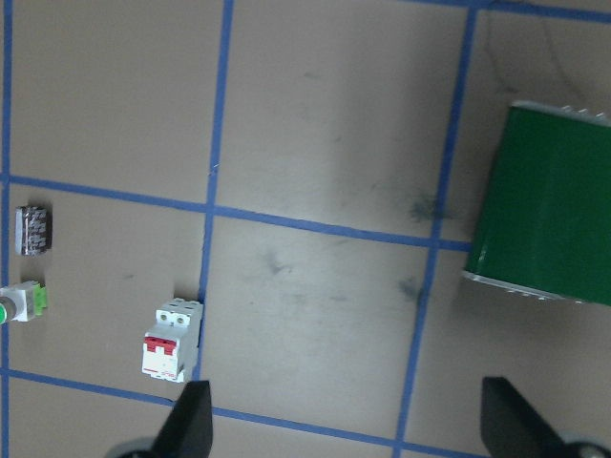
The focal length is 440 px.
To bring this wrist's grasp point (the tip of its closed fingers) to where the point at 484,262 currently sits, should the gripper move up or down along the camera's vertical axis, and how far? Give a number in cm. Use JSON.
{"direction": "up", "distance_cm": 2.8}

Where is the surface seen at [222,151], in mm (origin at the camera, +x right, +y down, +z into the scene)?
(-94, -84, 479)

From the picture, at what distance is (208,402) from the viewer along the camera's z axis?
142 millimetres

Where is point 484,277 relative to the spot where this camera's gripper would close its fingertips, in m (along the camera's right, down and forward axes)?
(0.144, -0.015, 0.232)

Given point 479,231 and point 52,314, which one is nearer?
point 479,231

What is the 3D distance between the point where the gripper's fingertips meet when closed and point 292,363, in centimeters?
36.4

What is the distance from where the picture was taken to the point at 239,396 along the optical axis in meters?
0.523

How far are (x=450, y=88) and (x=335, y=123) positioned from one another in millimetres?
121

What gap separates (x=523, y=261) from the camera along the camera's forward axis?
0.389m

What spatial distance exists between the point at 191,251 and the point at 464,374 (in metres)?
0.337

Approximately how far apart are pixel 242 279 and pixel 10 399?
34.4 cm

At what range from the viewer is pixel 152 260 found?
50.6 centimetres

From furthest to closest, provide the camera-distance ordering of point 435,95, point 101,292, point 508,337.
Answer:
point 101,292 > point 508,337 > point 435,95

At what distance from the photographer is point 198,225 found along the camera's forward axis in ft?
1.623

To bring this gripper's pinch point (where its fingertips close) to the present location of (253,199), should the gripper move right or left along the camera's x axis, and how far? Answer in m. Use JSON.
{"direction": "left", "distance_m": 0.074}

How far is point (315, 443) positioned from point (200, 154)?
36.2 cm

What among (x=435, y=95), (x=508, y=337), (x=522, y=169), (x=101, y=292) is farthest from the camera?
(x=101, y=292)

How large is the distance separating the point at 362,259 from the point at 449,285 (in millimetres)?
98

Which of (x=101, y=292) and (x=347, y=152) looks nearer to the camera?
(x=347, y=152)

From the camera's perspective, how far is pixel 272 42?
458mm

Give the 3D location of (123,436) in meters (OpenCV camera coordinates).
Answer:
(-0.230, 0.258, 0.545)

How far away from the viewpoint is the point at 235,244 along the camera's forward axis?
1.621ft

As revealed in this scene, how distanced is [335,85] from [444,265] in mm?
224

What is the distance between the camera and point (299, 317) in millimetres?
501

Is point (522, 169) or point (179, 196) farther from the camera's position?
point (179, 196)

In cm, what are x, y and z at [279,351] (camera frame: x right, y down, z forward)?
(-3.5, 14.2, 50.9)

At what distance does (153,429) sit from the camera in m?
0.540
